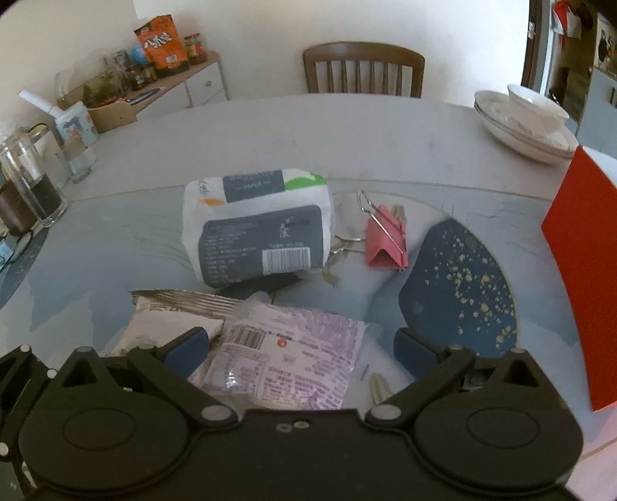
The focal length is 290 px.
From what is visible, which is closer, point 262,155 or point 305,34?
point 262,155

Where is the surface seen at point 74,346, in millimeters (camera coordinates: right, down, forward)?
(-222, 81, 204)

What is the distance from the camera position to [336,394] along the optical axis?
139 mm

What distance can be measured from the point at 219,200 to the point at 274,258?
0.06 metres

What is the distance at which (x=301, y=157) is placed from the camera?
0.34 meters

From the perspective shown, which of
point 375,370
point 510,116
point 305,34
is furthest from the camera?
point 305,34

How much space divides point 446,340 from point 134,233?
332 millimetres

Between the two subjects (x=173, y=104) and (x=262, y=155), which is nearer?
(x=262, y=155)

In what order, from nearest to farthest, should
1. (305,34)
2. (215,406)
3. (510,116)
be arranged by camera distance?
(215,406) < (510,116) < (305,34)

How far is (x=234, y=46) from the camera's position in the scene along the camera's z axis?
35.63 inches

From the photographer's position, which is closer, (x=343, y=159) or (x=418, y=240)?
(x=418, y=240)

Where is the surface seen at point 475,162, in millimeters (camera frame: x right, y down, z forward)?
(228, -134, 313)

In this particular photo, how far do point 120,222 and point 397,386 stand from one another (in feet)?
1.16

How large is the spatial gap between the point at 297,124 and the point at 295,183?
0.840 feet

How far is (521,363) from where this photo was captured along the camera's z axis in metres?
0.07

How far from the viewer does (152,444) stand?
4.1cm

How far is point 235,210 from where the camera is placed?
21.2cm

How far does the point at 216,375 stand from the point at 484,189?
327mm

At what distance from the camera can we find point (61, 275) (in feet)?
0.88

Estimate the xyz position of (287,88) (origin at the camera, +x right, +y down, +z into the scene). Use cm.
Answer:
(-6.6, -73.5, 104.5)

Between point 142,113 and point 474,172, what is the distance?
773 millimetres

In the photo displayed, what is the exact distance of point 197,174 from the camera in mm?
351

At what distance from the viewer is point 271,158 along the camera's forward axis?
350mm
